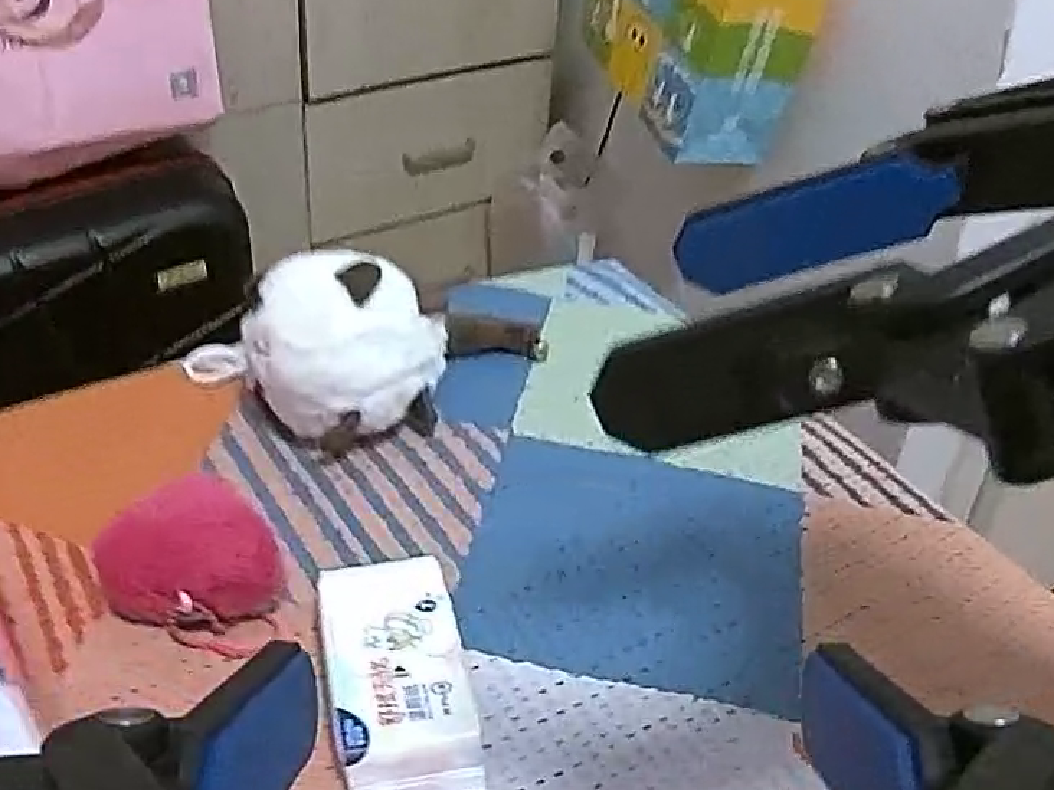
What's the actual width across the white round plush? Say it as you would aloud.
eight centimetres
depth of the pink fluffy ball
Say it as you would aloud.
thirty-four centimetres
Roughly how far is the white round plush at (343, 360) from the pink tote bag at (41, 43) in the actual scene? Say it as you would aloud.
sixty-four centimetres
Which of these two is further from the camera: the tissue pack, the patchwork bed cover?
the patchwork bed cover
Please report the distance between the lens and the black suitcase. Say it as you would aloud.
eighty-six centimetres
